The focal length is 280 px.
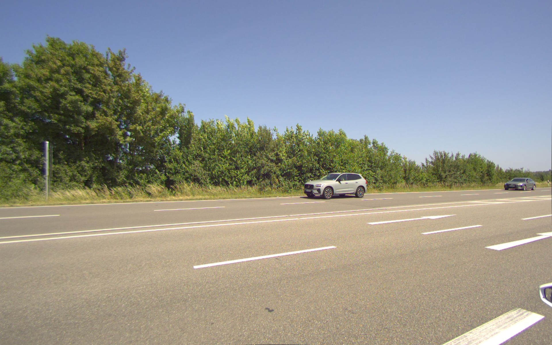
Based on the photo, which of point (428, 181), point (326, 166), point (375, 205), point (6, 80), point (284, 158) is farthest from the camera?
point (428, 181)

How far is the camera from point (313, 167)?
26.1 meters

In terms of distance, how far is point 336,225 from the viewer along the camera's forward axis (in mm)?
8105

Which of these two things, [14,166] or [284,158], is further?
[284,158]

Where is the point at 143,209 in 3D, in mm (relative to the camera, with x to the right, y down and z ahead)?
(-5264, 1302, 11096)

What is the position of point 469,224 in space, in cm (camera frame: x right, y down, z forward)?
(582, 146, 860)

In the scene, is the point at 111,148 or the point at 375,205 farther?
the point at 111,148

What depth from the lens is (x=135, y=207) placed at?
37.7ft

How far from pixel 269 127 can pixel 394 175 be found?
52.0 feet

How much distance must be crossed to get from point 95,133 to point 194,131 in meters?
6.84

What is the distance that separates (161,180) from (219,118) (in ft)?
23.4

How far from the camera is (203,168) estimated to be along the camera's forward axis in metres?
20.9

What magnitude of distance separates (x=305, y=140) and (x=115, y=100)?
51.4 feet

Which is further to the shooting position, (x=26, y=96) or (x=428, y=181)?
(x=428, y=181)

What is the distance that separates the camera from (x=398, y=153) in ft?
105

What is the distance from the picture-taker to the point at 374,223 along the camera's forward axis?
8.50m

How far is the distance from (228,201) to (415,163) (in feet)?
92.9

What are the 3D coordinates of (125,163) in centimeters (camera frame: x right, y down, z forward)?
(-978, -67, 1816)

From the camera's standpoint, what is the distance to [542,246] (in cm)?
603

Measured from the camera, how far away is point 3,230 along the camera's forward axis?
22.8 feet

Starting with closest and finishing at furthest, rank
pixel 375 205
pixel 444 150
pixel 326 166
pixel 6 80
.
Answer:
pixel 375 205 → pixel 6 80 → pixel 326 166 → pixel 444 150

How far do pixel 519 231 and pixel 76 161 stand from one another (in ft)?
67.4

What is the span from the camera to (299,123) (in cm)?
2690
